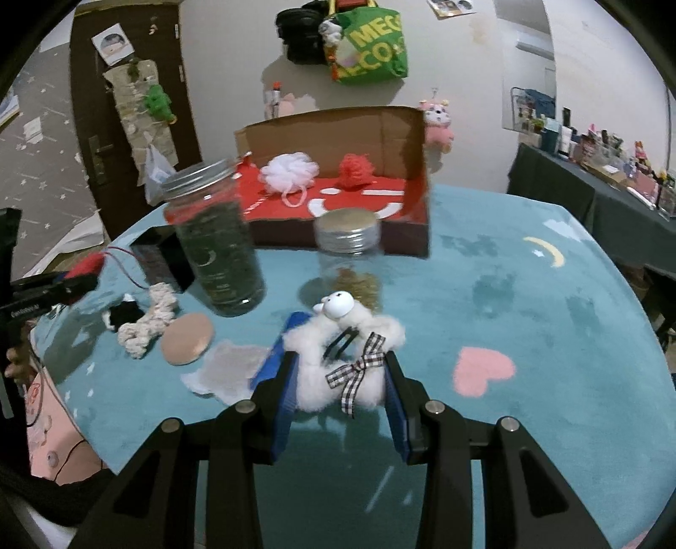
Do you think the puff at column 290, row 171 or the cream knitted scrunchie at column 148, row 325 is closer to the camera?
Answer: The cream knitted scrunchie
Please compute the straight-line distance between the white cloth scrap at column 224, row 372 and the teal table at column 528, row 304.
Answer: About 10.0in
Which one is closer up, the surface at column 311, row 275 or the white cloth scrap at column 224, row 372?
Answer: The white cloth scrap at column 224, row 372
distance from camera to the ball at column 357, row 169?
Answer: About 14.7in
Calculate the distance from the black box at column 163, row 258 to the puff at column 290, row 171.
Answer: About 10.3in
Estimate the true distance between the cream knitted scrunchie at column 148, row 325 and the white fluffy toy at column 347, row 355.
Answer: About 7.5in
